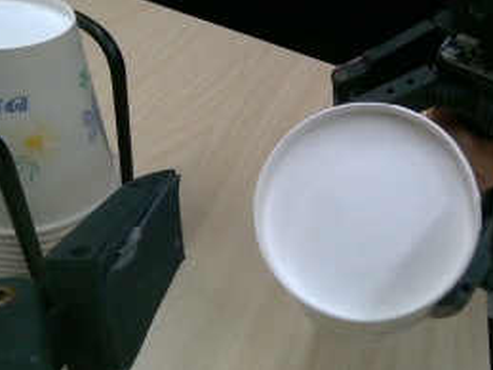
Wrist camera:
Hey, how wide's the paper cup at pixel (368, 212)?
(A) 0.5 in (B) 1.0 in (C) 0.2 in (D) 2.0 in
D
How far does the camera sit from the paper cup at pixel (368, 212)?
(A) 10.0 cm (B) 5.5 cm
A
